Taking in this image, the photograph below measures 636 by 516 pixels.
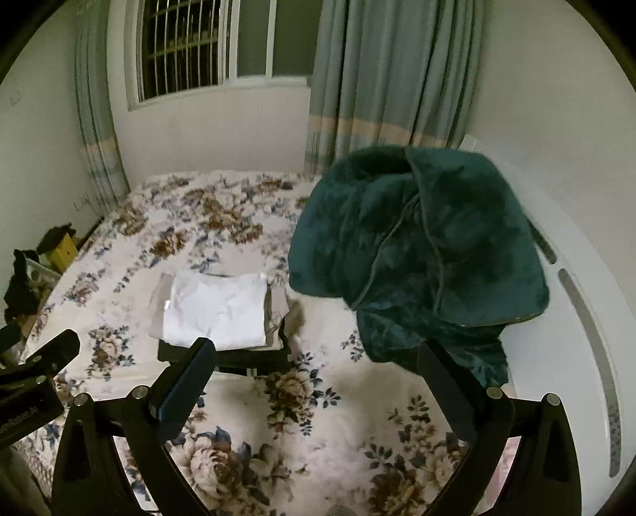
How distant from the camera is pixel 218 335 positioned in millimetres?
434

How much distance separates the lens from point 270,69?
3.717 ft

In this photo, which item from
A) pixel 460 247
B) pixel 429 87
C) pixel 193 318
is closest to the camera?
pixel 193 318

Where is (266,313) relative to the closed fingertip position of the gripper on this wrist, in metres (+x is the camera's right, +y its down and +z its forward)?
(-0.102, 0.061, 0.366)

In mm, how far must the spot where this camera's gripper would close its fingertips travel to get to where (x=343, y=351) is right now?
537

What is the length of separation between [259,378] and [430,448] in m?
0.486

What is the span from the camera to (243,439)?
436 mm

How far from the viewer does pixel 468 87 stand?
91.0 centimetres

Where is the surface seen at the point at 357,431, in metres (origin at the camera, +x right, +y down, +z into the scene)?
(0.101, 0.394, 0.478)

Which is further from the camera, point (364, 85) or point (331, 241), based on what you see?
point (364, 85)

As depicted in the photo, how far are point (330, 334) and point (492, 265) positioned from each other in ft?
1.735

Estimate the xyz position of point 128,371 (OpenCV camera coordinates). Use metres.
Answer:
(-0.517, 0.291, 0.477)

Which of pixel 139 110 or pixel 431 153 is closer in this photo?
pixel 431 153

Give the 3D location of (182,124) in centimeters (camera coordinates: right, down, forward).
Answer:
(-92.3, -98.5, 129.2)

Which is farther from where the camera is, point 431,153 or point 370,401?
point 431,153

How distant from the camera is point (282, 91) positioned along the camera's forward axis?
1.172m

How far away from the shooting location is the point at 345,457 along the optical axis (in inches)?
16.96

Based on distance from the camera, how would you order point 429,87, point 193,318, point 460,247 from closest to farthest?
1. point 193,318
2. point 460,247
3. point 429,87

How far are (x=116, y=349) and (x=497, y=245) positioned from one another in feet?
3.895

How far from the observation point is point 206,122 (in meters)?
1.299

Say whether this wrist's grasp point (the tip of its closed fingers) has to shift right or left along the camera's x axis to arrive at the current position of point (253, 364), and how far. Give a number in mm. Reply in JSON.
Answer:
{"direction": "left", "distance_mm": 135}

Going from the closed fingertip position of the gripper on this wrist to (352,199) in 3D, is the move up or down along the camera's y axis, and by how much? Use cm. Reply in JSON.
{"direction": "up", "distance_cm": 26.7}

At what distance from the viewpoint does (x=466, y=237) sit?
0.641m

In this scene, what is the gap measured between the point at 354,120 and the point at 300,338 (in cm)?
123.9

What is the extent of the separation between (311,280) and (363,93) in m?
1.111

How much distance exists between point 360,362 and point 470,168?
766mm

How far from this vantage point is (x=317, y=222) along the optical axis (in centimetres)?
79.6
